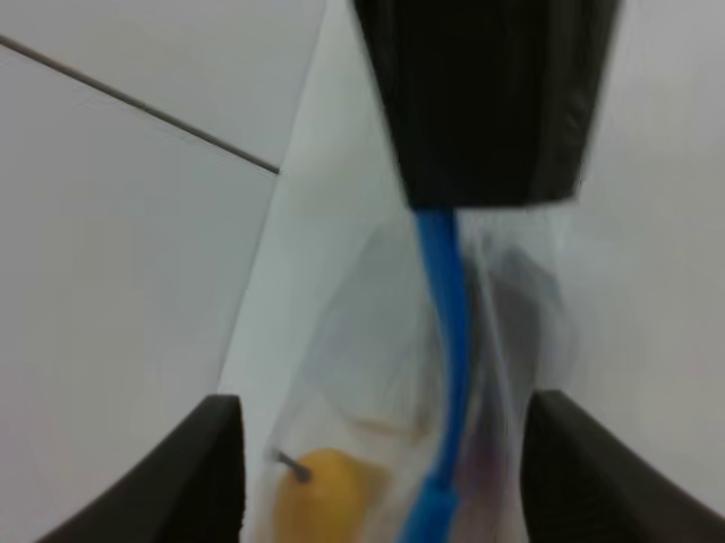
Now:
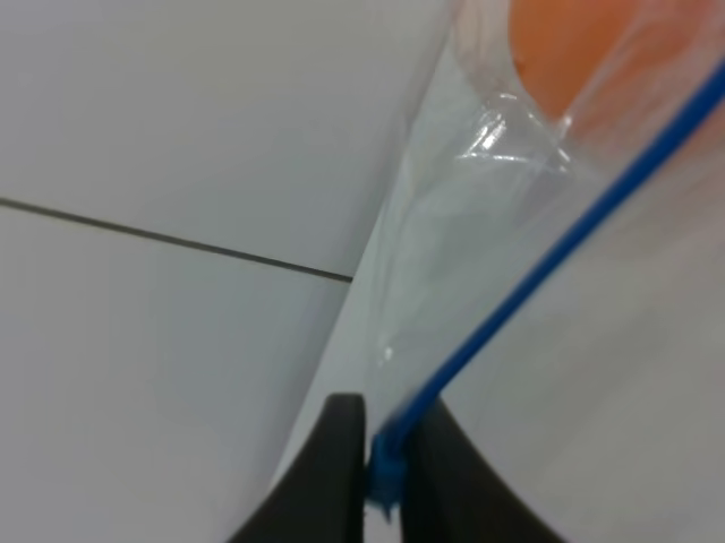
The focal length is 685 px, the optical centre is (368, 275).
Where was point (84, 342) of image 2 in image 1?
out of view
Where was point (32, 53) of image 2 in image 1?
out of view
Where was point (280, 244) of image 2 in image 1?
out of view
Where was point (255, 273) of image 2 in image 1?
out of view
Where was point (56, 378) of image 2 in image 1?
out of view
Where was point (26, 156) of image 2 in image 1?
out of view
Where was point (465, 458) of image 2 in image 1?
on the gripper
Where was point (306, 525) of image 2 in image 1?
on the gripper
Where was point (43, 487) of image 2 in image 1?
out of view
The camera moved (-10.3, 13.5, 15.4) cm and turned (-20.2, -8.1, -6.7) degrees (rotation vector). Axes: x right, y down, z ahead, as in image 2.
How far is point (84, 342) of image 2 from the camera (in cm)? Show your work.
In image 1: out of view, so can't triangulate
Estimated depth ≈ 33.2 cm
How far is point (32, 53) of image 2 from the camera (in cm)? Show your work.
In image 1: out of view, so can't triangulate
Estimated depth ≈ 29.5 cm
